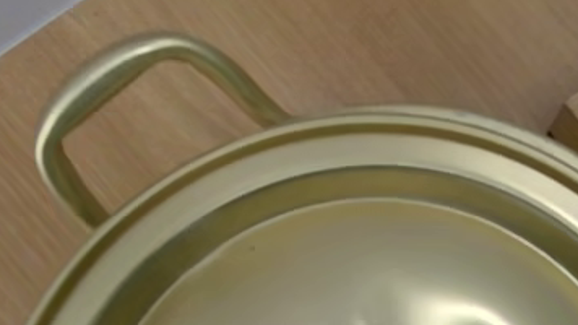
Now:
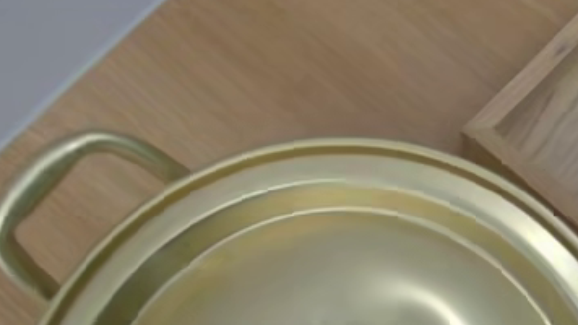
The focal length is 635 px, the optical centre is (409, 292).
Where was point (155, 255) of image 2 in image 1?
[222, 192]
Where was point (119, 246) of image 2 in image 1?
[181, 174]
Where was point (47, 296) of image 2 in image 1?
[89, 219]
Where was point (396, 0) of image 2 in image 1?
out of view
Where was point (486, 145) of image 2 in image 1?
out of view
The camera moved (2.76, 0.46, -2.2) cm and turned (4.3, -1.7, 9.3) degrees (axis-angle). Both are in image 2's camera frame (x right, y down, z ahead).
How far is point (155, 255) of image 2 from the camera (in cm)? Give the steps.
Same point in image 1: (222, 192)
Lens distortion: small
With the camera's turn undone = (222, 192) rotated by (-4.3, 1.7, -9.3) degrees = (234, 270)
Disparity in x = 234 - 155 = 79 px
Pixels from centre = 234 - 409 = -175 px
Depth = (focal length * move right - pixels from centre * move ahead) / disparity = (635 * 2.76 - (-175) * (-2.2)) / 79 = (1752.6 - 385) / 79 = 1367.6 / 79 = 17.3 cm
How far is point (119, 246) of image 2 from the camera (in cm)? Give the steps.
Same point in image 1: (181, 174)
Lens distortion: small
With the camera's turn undone = (181, 174) rotated by (-4.3, 1.7, -9.3) degrees = (192, 259)
Disparity in x = 192 - 119 = 73 px
Pixels from centre = 192 - 409 = -217 px
Depth = (focal length * move right - pixels from centre * move ahead) / disparity = (635 * 2.76 - (-217) * (-2.2)) / 73 = (1752.6 - 477.4) / 73 = 1275.2 / 73 = 17.5 cm
